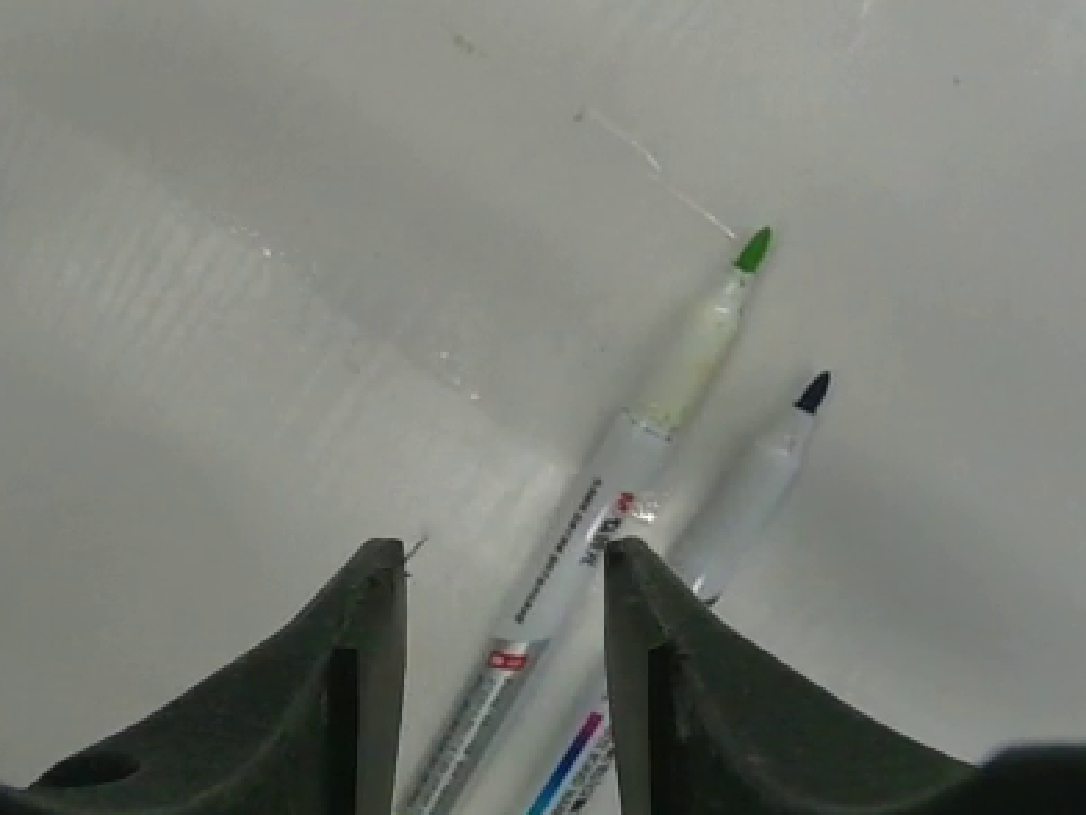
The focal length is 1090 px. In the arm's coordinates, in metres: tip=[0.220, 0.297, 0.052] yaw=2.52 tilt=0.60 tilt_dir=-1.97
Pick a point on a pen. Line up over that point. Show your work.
Pen: at (633, 456)
Where the gripper would land: (541, 464)
Gap right in the picture ≈ 0.016 m
Gap up in the picture ≈ 0.002 m
Picture right, in the arm's axes = (cos(yaw), sin(yaw)) = (cos(2.52), sin(2.52)) = (-0.813, 0.582)
Picture up, in the arm's axes = (-sin(yaw), cos(yaw)) = (-0.582, -0.813)
Move = gap right × picture right + gap up × picture up = 0.016 × (-0.813, 0.582) + 0.002 × (-0.582, -0.813) = (-0.014, 0.008) m
Target = tip + move = (0.220, 0.297) + (-0.014, 0.008) = (0.206, 0.305) m
Length of the move = √((-0.014)² + 0.008²) = 0.016 m
Already lined up (within 0.02 m)? 0.016 < 0.02, so yes
